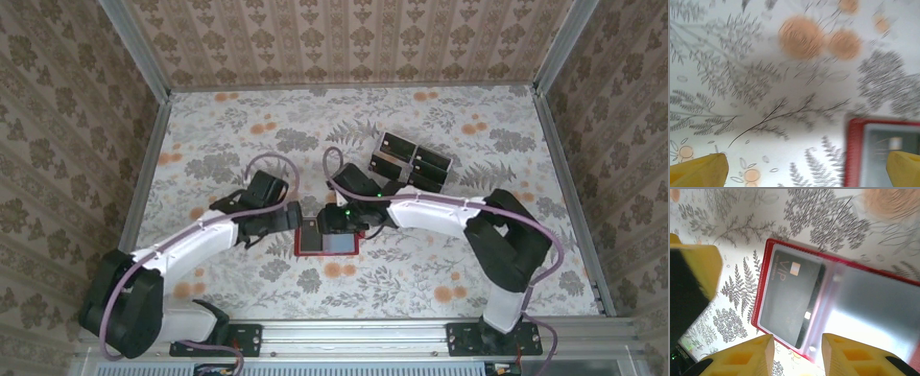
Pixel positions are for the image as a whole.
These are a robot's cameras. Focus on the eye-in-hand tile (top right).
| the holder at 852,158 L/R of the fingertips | Right |
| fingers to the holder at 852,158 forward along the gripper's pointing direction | 4.3 centimetres |
